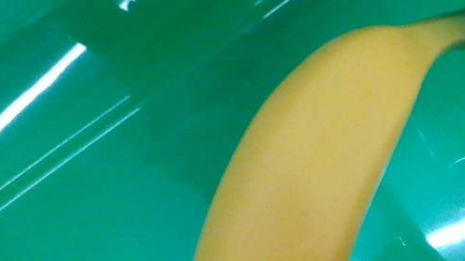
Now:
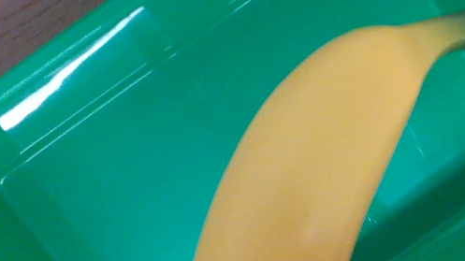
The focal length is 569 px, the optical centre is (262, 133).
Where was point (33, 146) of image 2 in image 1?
out of view
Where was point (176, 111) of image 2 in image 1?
[175, 180]
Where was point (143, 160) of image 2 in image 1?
out of view
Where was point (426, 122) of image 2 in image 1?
out of view
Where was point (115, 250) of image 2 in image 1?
out of view
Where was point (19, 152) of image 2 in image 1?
out of view
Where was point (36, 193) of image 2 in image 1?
out of view
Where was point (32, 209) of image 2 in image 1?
out of view
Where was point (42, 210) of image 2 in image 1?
out of view
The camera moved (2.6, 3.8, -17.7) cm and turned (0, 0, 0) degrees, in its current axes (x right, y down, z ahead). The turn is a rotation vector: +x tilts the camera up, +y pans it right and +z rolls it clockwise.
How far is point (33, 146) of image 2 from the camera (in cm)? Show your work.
Match in image 1: out of view, so can't triangulate
Depth ≈ 42.2 cm
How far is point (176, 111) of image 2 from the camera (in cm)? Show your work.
Match in image 1: (175, 180)
Lens distortion: small
Corrected for the turn = (175, 180) rotated by (0, 0, 0) degrees = (175, 180)
Disparity in y = 180 − 111 = 69 px
Pixels from centre = 180 − 133 = 47 px
Depth = (focal length × move down − pixels from centre × move ahead) / disparity = (569 × 3.8 − 47 × (-17.7)) / 69 = (2162.2 − (-831.9)) / 69 = 2994.1 / 69 = 43.4 cm
